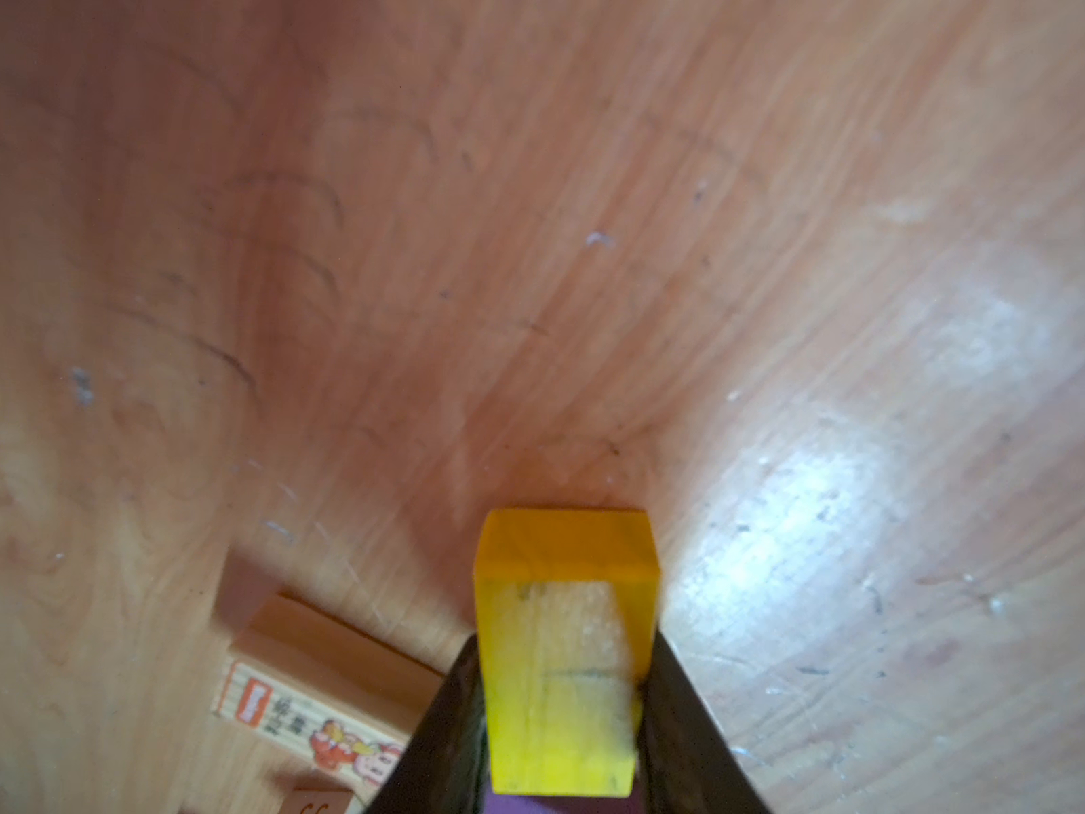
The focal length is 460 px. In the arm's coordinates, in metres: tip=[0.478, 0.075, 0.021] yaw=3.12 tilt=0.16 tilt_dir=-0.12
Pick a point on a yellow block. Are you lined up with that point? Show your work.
Yellow block: at (568, 655)
Where the gripper would land: (569, 657)
Error right in the picture ≈ 0.002 m
Error up in the picture ≈ 0.017 m
Picture right, in the arm's axes = (cos(yaw), sin(yaw)) = (cos(3.12), sin(3.12)) = (-1.000, 0.022)
Picture up, in the arm's axes = (-sin(yaw), cos(yaw)) = (-0.022, -1.000)
Move = error right × picture right + error up × picture up = 0.002 × (-1.000, 0.022) + 0.017 × (-0.022, -1.000) = (-0.002, -0.017) m
Goal = tip + move = (0.478, 0.075) + (-0.002, -0.017) = (0.476, 0.058) m
Distance to move = √((-0.002)² + (-0.017)²) = 0.017 m
Lined up (within 0.02 m)? 0.017 < 0.02, so yes
